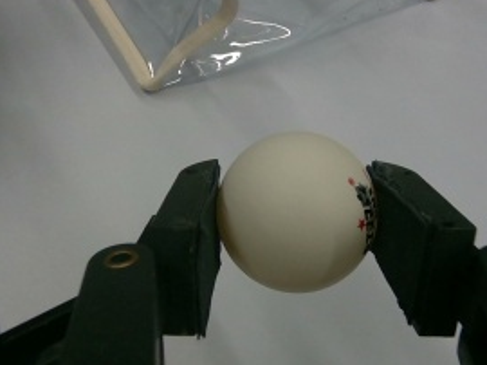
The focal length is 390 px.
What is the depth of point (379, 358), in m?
0.171
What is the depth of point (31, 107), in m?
0.218
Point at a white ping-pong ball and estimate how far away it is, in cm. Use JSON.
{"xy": [296, 201], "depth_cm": 7.0}
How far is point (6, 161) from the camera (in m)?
0.199
